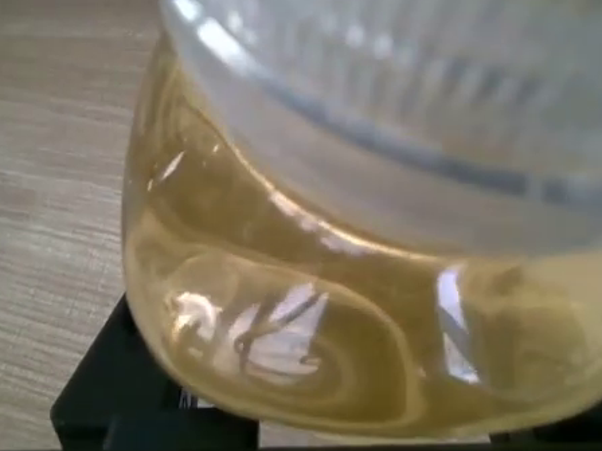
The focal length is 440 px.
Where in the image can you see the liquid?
(394, 289)

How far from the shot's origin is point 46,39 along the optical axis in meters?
0.282

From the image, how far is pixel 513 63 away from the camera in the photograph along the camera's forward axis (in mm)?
205

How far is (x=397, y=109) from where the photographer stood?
0.680 feet

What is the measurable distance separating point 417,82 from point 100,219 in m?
0.171

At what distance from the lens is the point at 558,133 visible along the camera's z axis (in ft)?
0.639

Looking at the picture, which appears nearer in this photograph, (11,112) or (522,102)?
(522,102)

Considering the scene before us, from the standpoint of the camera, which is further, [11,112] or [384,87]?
[11,112]

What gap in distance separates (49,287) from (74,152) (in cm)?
7.7

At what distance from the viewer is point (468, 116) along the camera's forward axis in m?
0.201

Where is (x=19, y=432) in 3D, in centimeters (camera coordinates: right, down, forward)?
(-12.3, 9.1, 18.8)

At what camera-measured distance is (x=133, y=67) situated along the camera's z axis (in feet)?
0.846

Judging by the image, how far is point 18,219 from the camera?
9.02 inches

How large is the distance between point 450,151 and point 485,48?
0.054 m

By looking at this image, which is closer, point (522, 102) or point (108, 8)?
point (522, 102)

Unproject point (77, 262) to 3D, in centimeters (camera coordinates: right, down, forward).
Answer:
(-11.1, 1.8, 21.4)

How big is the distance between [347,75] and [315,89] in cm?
1.7

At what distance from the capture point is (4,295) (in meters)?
0.214
